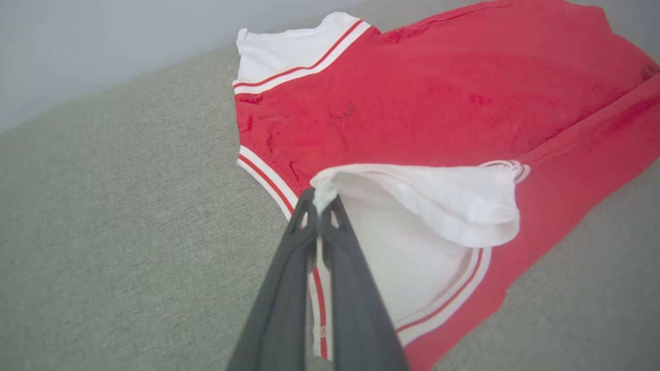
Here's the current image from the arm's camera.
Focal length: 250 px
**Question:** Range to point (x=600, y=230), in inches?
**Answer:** 7.2 inches, roughly.

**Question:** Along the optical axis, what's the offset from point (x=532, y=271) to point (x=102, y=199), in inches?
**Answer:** Around 1.3 inches deeper.

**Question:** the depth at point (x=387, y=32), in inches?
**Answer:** 11.5 inches from the camera.

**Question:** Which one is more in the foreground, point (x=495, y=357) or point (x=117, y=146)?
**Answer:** point (x=495, y=357)

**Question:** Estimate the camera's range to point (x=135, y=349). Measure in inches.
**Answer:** 6.0 inches or so.

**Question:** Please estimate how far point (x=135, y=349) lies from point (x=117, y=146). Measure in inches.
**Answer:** About 7.0 inches apart.

